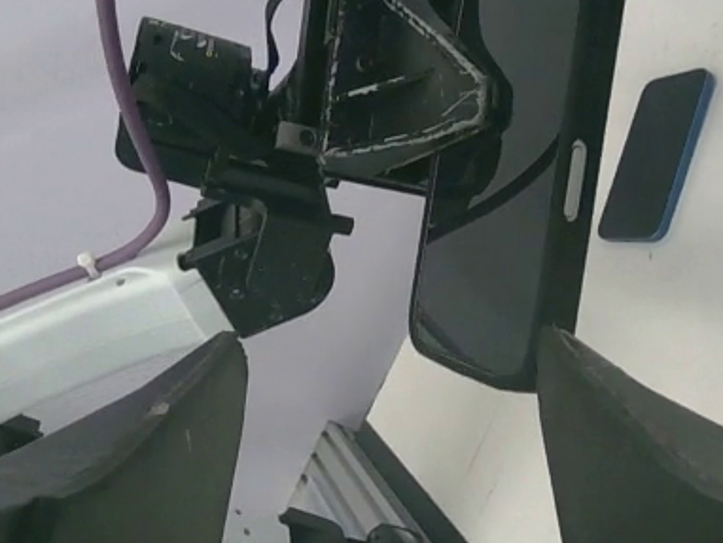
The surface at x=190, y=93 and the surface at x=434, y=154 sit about 14.0cm from each other.
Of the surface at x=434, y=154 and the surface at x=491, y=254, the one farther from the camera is the surface at x=434, y=154.
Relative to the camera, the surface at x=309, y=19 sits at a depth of 28.9cm.
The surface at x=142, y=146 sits 34.0cm from the camera.
